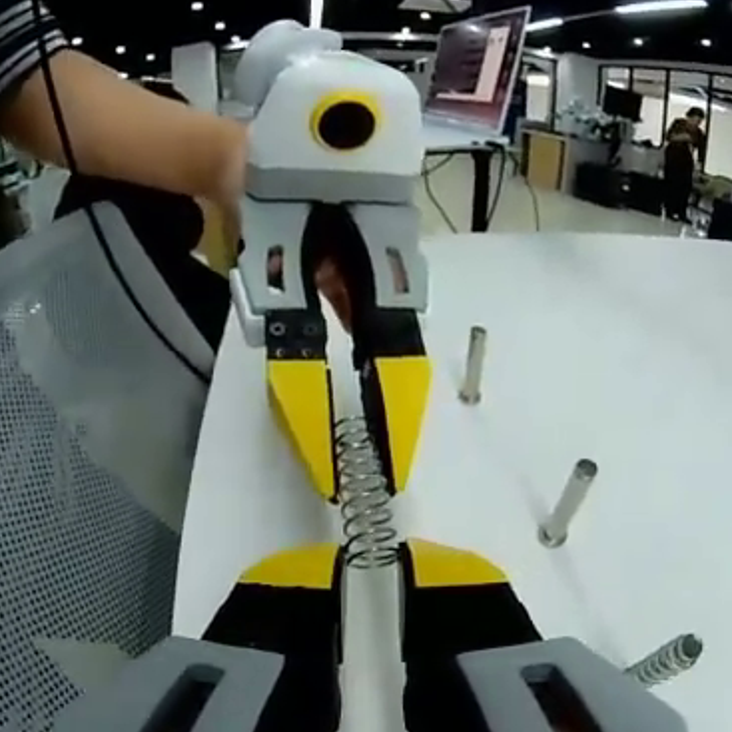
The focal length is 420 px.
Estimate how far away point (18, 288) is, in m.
0.202
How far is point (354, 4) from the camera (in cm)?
396.4
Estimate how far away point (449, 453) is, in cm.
26.1
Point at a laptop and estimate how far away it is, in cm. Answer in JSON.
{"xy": [481, 48], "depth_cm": 58.7}
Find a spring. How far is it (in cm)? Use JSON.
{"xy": [369, 547], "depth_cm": 12.6}
